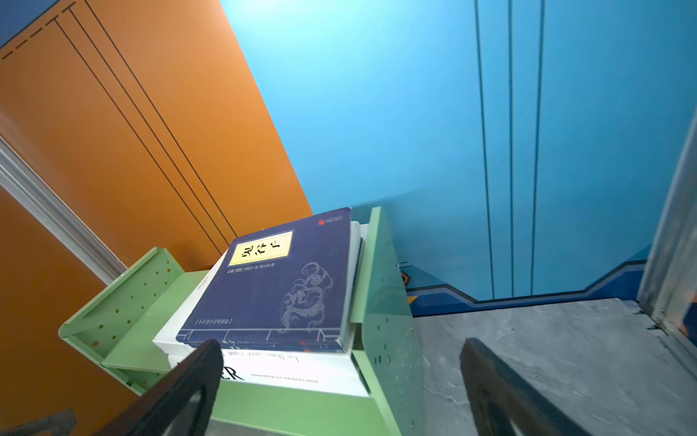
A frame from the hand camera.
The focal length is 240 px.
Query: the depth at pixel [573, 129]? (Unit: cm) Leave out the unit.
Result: 35.8
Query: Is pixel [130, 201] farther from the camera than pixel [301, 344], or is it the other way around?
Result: pixel [130, 201]
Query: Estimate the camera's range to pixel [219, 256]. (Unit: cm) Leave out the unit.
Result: 61.6
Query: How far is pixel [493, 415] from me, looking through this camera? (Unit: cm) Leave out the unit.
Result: 7.8
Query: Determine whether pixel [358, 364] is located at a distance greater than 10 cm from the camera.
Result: Yes
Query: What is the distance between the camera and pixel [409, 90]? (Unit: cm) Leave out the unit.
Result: 36.6
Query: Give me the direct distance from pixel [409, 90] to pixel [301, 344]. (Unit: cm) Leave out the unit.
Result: 34.6
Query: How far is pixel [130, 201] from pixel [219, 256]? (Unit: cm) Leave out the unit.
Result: 22.6
